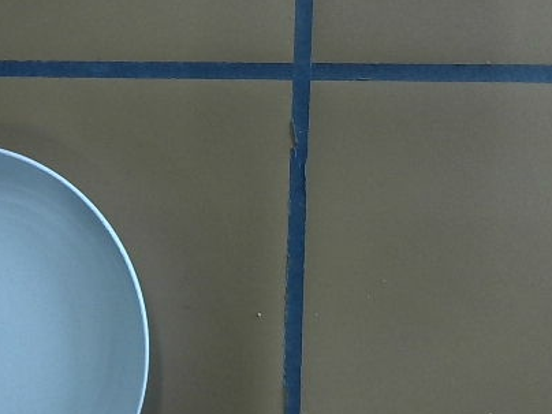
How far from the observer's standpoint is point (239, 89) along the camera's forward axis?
1.211 feet

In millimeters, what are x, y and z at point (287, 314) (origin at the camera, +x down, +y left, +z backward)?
(62, -7, -372)

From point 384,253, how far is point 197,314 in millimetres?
115

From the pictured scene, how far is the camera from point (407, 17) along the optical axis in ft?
1.18

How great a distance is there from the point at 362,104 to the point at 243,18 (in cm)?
8.7

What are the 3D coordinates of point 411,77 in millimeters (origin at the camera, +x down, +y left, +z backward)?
(-75, -78, -362)

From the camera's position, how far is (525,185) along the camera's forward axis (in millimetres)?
360

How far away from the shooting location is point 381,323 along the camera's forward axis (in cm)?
36.9

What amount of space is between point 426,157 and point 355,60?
0.227 feet

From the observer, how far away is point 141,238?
377mm

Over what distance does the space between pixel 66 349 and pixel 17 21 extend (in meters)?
0.20

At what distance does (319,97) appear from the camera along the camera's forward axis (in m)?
0.37

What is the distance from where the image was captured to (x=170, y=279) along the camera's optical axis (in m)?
0.38

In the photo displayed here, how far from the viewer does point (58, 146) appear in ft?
1.24

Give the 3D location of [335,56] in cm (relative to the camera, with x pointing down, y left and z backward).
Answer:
(-8.8, -3.5, -36.4)

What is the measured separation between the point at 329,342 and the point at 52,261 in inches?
6.67

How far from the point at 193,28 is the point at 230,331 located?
0.593 ft

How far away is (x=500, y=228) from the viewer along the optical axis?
1.188ft
